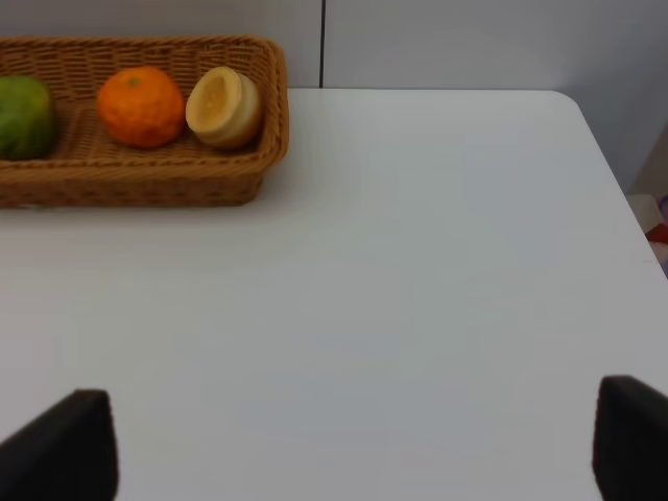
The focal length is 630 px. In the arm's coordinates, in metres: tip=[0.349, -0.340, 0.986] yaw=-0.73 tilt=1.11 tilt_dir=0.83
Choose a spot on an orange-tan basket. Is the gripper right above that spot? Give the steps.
Orange-tan basket: at (137, 183)
Spot straight below the gripper: below the image
Error right in the image: about -0.156 m
Error up in the image: about 0.323 m
Image right, in the arm's axes = (cos(yaw), sin(yaw)) = (cos(-0.73), sin(-0.73)) = (0.745, -0.667)
Image up, in the arm's axes = (-sin(yaw), cos(yaw)) = (0.667, 0.745)
Move = error right * image right + error up * image up = -0.156 * (0.745, -0.667) + 0.323 * (0.667, 0.745) = (0.099, 0.345) m
Goal = tip + move = (0.349, -0.340) + (0.099, 0.345) = (0.448, 0.005) m
Length of the move = sqrt(0.099^2 + 0.345^2) = 0.359 m
Lined up (within 0.02 m)? 0.359 >= 0.02, so no
